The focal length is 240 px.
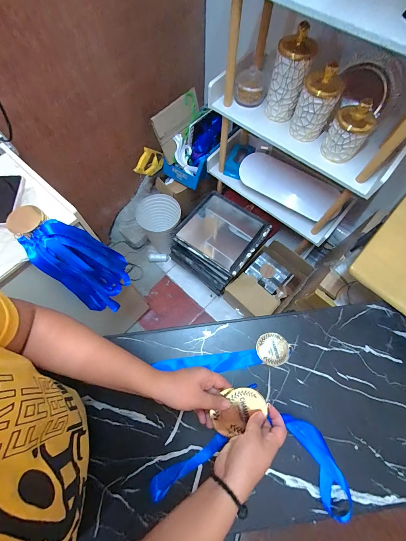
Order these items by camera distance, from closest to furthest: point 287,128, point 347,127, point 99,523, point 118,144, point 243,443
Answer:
point 243,443 → point 99,523 → point 347,127 → point 287,128 → point 118,144

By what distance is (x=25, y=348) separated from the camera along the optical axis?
335mm

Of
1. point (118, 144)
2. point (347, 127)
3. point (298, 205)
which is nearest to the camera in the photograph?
point (347, 127)

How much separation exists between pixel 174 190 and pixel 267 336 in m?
0.924

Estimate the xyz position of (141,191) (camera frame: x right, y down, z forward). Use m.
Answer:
(-0.361, -0.463, 1.435)

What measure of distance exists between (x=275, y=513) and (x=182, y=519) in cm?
28.8

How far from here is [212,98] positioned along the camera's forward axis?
0.890m

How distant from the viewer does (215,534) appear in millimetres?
288

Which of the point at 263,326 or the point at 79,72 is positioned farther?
the point at 79,72

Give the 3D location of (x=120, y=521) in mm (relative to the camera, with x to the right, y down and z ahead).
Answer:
(-161, 486, 474)

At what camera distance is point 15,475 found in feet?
0.764

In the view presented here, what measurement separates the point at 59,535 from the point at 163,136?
1231mm

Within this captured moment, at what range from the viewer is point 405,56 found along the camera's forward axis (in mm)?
662

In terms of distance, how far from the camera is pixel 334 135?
28.10 inches

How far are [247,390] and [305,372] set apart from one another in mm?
244

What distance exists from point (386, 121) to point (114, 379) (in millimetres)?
1007

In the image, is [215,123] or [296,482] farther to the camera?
[215,123]

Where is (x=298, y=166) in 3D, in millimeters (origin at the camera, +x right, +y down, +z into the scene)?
(438, -481, 1127)

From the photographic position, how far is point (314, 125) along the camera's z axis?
75.1 centimetres

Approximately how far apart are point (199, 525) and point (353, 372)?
0.451 metres

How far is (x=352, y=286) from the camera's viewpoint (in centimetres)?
79.5

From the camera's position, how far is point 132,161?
1.213m

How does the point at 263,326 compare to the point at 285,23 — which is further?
the point at 285,23
